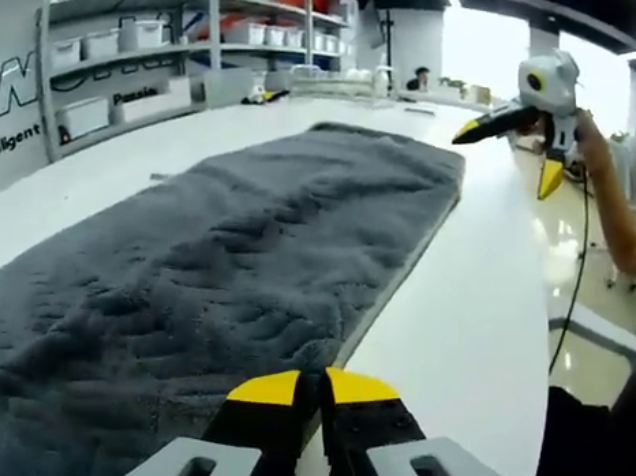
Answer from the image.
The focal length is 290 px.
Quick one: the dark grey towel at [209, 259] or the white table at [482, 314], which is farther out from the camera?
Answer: The dark grey towel, by depth.
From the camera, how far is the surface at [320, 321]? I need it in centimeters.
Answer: Maybe 14.1 cm.
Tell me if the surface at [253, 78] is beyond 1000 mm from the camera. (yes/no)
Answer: Yes
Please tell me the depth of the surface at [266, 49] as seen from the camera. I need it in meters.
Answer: About 2.607 m.
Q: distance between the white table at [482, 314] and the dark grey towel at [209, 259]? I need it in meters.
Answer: It's about 0.178 m.
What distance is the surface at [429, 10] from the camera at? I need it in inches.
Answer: The camera is 152.7 in from the surface at [429, 10].
